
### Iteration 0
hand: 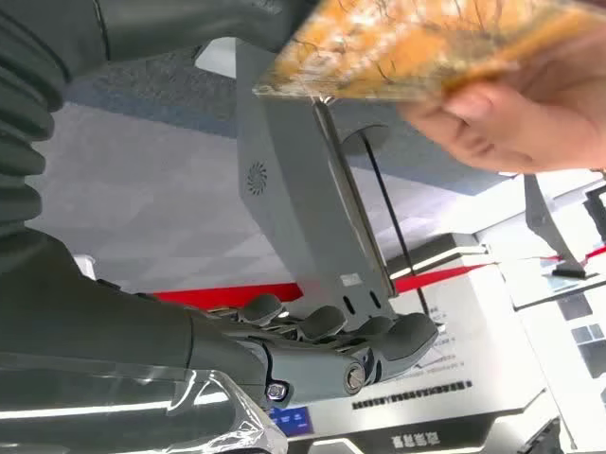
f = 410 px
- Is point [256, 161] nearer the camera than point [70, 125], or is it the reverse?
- point [256, 161]
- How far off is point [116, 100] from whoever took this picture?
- around 152cm

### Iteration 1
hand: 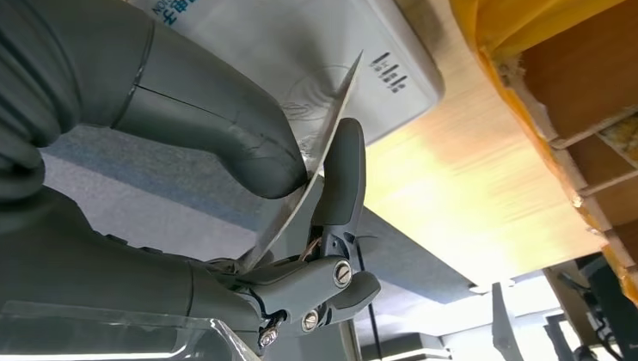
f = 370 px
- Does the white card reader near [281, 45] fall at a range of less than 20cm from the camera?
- yes
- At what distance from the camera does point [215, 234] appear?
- around 201cm
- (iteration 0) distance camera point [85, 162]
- around 183cm

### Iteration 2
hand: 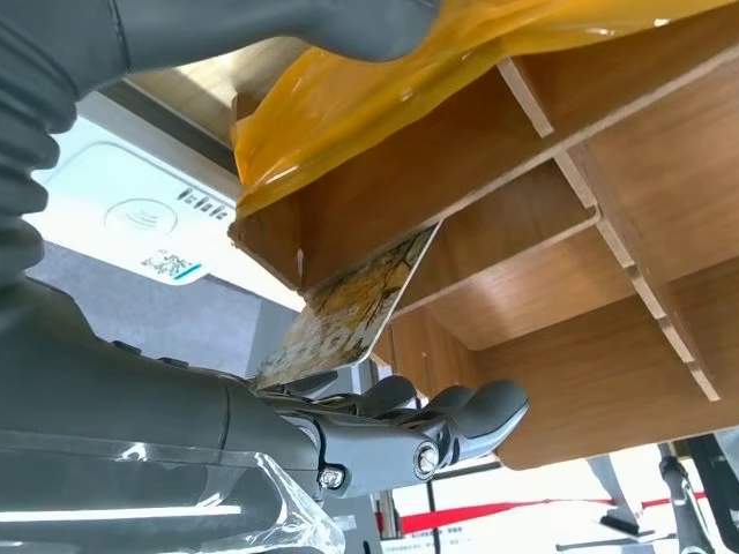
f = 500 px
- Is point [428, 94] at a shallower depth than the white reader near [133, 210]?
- yes
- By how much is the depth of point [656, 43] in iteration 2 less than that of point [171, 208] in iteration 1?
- 161cm

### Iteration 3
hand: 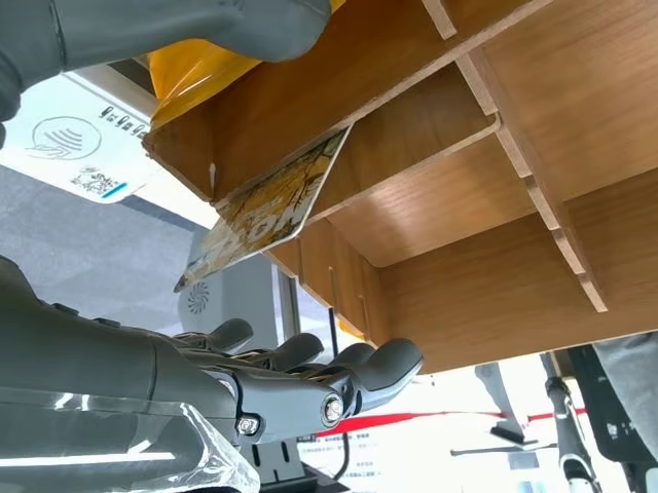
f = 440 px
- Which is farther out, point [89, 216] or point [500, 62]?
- point [89, 216]
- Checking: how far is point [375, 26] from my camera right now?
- around 14cm
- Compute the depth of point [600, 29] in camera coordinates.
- around 16cm
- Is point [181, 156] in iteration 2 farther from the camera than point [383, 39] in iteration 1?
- yes
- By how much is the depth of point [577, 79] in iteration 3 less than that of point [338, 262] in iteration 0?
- 89cm
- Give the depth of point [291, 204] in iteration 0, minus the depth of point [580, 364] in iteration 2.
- 84cm
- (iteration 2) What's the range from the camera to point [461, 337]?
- around 26cm
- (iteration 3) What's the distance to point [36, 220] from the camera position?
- around 175cm
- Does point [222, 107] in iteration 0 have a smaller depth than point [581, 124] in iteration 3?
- no
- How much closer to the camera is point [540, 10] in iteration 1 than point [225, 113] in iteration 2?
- 10cm
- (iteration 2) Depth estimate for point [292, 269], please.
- around 19cm
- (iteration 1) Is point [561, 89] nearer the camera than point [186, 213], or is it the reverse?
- point [561, 89]
